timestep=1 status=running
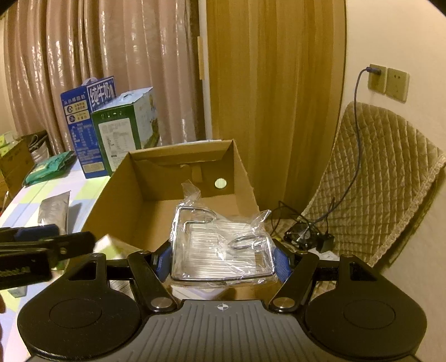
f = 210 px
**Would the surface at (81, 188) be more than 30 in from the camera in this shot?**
No

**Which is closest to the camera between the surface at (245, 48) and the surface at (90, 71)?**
The surface at (245, 48)

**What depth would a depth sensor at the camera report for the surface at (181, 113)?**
Roughly 53.8 in

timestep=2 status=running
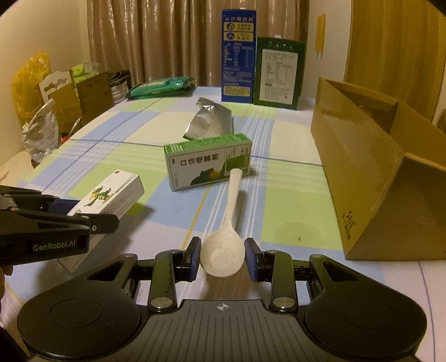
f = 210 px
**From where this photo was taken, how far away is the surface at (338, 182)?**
Roughly 9.3 in

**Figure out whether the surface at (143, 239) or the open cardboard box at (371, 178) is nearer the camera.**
The open cardboard box at (371, 178)

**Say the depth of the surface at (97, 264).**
Roughly 7.1 in

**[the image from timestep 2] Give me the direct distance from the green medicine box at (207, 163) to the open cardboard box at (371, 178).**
Roughly 7.4 in

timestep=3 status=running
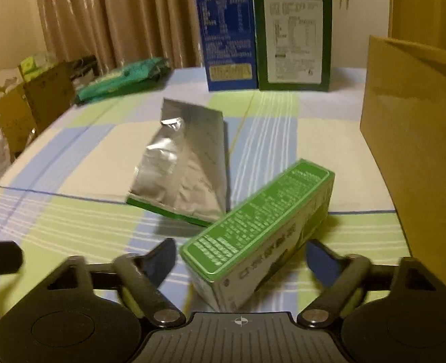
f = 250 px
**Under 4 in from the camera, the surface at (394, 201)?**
No

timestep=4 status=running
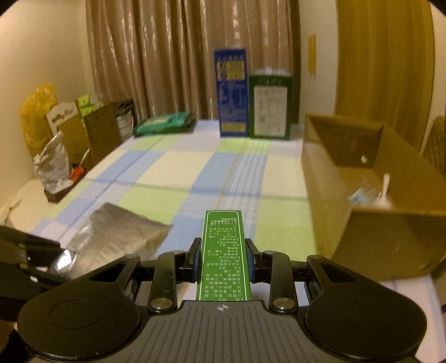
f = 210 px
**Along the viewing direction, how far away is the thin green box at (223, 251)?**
Roughly 4.5 in

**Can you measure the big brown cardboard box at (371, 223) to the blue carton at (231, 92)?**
Roughly 20.1 in

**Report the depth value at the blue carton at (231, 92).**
Roughly 21.5 in

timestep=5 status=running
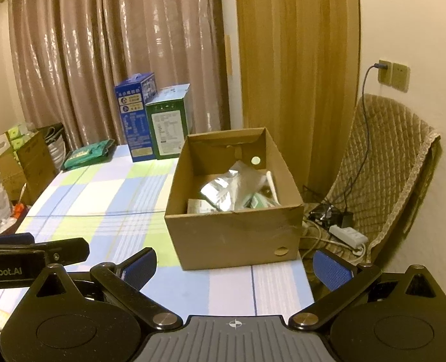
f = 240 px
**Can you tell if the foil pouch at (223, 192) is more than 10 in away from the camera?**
Yes

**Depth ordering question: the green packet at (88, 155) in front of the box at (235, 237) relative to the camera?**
No

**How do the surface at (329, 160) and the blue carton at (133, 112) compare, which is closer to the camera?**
The blue carton at (133, 112)

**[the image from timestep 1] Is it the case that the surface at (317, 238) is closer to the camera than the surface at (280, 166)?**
Yes

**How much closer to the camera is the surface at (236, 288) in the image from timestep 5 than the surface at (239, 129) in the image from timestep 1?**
12.6 in

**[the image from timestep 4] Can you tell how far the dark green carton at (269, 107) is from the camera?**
Roughly 21.4 in

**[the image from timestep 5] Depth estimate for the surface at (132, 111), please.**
Roughly 27.8 in

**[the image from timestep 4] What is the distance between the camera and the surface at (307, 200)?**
Roughly 14.8 in

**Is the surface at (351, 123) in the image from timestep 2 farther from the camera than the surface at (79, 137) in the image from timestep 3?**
No

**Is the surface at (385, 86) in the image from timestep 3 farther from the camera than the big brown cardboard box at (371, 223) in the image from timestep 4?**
Yes

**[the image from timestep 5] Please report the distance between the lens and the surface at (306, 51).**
Roughly 30.4 in

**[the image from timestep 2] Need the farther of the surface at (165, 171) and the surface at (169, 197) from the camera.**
The surface at (165, 171)

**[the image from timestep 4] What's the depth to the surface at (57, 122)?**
Roughly 42.3 in

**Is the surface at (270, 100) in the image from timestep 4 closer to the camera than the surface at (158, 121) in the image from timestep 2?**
No

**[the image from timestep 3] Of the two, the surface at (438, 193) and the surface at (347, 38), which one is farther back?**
The surface at (347, 38)

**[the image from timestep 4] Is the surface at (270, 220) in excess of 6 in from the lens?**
Yes

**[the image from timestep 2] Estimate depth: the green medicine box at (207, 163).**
Roughly 10.4 in

